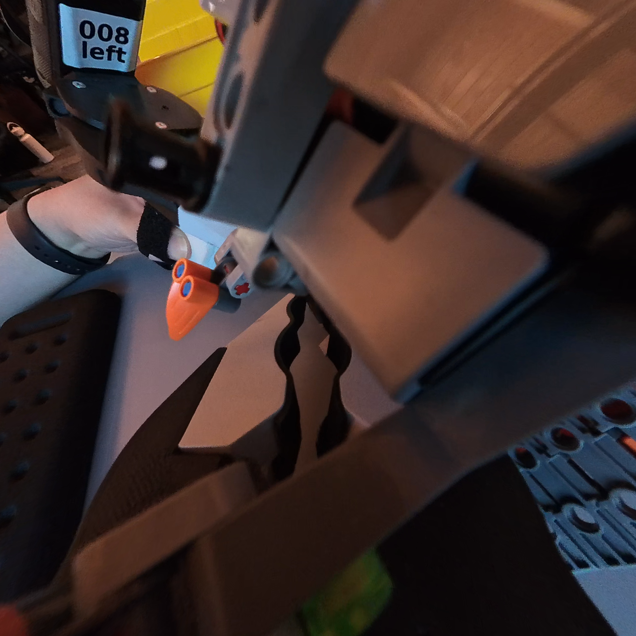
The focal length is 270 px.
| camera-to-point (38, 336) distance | 202 mm |
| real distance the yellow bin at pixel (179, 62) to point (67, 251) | 168 mm |
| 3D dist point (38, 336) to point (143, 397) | 103 mm |
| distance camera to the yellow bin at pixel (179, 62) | 197 mm |
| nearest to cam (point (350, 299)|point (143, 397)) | Point (350, 299) |
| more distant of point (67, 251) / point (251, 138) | Point (67, 251) |
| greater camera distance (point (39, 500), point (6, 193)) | Point (6, 193) |
